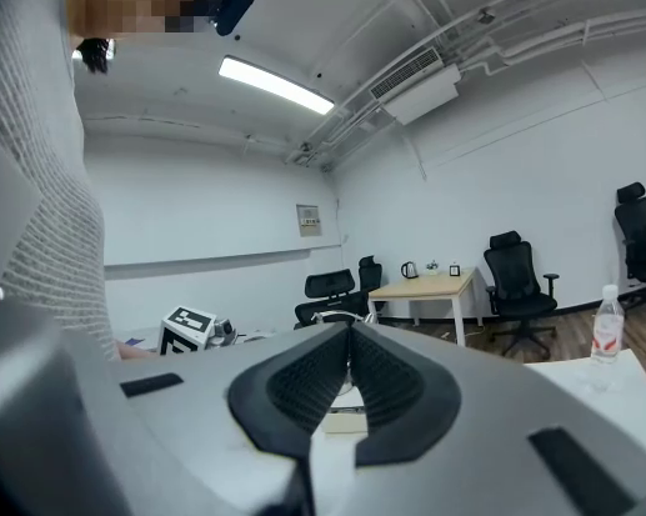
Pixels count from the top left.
Tell me the distance from the camera to the point at column 216, row 198. Answer in a sentence.
Answer: The point at column 216, row 198 has a depth from the camera of 2.35 m.
How far from the camera would you say the point at column 268, row 81 is? Answer in a sentence.
Answer: Measured from the camera, the point at column 268, row 81 is 1.27 m away.
In three-dimensional space, how far apart are the point at column 268, row 81 and the point at column 191, row 216? Answer in a sentence.
Answer: Taking depth into account, the point at column 268, row 81 and the point at column 191, row 216 are 1.79 m apart.
For this image, is the point at column 249, row 216 less than 1.3 m away from the camera? Yes or no?
Answer: No
Please tell me the depth of the point at column 276, row 178 as seen from the camera. Answer in a sentence.
Answer: The estimated depth of the point at column 276, row 178 from the camera is 2.91 m.
